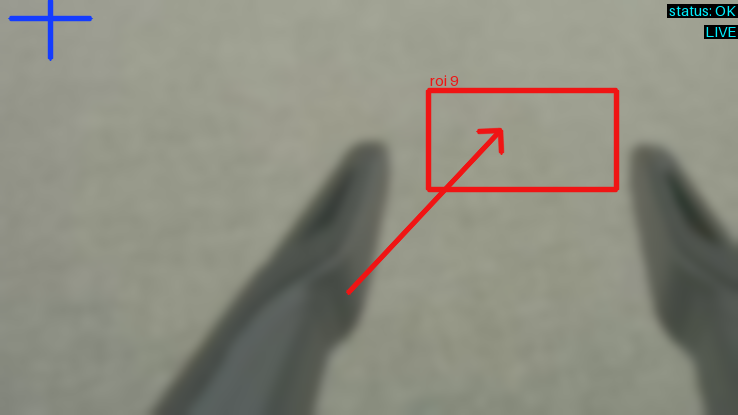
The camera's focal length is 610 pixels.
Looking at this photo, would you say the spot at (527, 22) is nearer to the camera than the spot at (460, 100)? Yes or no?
no
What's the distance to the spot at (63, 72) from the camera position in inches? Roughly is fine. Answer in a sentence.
From the viewpoint of this photo, the spot at (63, 72) is 10 inches away.
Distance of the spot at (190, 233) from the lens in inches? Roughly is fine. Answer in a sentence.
Judging by eye, the spot at (190, 233) is 8 inches from the camera.
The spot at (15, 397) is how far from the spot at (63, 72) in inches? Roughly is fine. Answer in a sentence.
Measured in 3D, the distance from the spot at (63, 72) to the spot at (15, 397) is 6 inches.
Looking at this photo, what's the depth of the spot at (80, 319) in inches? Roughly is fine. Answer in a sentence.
Judging by eye, the spot at (80, 319) is 7 inches from the camera.
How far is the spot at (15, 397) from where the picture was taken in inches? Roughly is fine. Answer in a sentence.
The distance from the camera to the spot at (15, 397) is 7 inches.
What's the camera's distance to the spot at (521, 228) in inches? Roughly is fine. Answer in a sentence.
From the lens, the spot at (521, 228) is about 8 inches away.
